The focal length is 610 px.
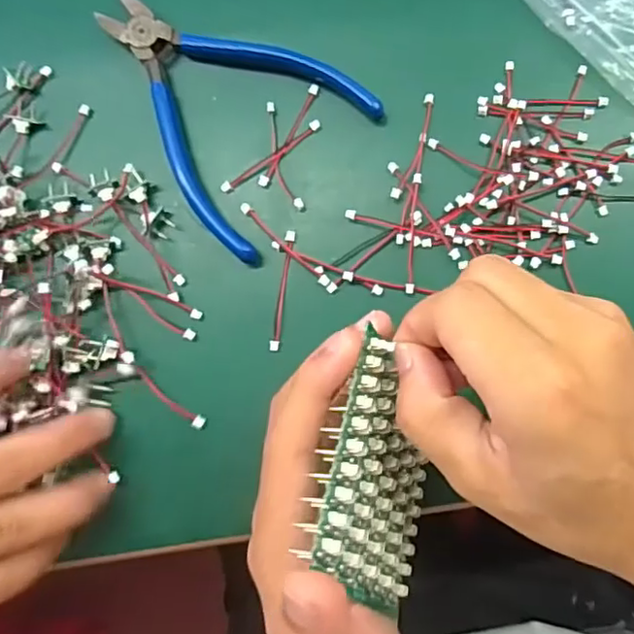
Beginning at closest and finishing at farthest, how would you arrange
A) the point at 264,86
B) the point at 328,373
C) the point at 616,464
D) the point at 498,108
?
the point at 616,464 < the point at 328,373 < the point at 498,108 < the point at 264,86

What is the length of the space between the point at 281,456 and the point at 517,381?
0.274 ft

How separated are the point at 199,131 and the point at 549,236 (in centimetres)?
18.7

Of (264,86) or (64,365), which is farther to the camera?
(264,86)

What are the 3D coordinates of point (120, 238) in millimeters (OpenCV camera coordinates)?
(-92, -40, 327)

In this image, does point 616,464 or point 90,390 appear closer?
point 616,464

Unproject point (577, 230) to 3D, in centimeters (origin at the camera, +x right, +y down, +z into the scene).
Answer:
(12.8, -4.2, 27.9)

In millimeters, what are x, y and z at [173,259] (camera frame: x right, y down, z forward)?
(-66, -29, 318)

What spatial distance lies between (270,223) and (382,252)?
0.06m

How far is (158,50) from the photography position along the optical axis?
1.062ft

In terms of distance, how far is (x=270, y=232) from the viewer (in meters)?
0.31

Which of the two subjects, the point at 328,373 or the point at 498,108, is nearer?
the point at 328,373

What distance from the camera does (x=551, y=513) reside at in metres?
0.17

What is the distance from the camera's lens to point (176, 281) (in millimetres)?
315

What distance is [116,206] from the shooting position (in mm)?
323

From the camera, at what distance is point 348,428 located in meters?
0.20

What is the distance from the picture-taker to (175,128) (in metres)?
0.32

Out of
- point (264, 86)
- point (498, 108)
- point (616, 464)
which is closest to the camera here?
point (616, 464)

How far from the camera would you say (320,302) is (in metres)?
0.30

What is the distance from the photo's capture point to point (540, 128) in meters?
0.29

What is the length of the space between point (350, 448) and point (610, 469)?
0.08 meters

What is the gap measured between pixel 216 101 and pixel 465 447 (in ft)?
0.78

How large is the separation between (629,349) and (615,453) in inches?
1.18
